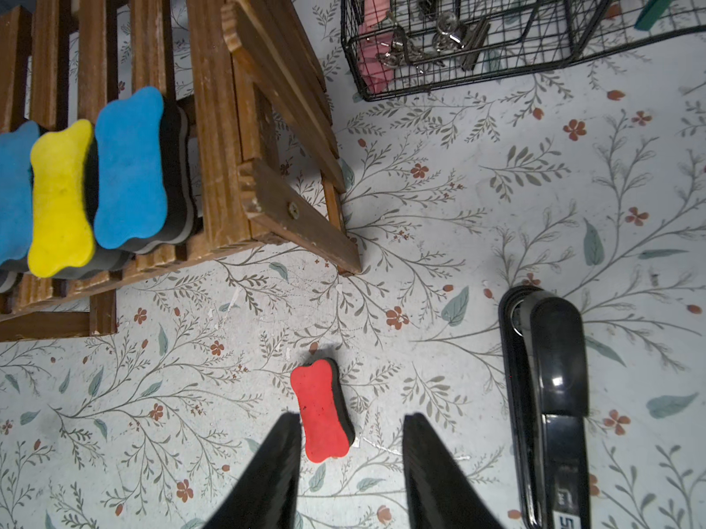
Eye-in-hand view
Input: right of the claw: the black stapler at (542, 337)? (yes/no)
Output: Yes.
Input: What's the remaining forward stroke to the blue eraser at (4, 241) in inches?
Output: 3.1
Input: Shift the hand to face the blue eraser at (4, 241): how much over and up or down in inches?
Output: 7.3 left / 1.0 up
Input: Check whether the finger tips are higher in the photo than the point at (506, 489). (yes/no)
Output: Yes.
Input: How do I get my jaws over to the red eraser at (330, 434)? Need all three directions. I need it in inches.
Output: 0.8 left / 5.3 down / 3.6 forward
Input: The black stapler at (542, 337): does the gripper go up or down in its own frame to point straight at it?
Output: down
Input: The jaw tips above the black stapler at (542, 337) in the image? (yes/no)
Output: No.
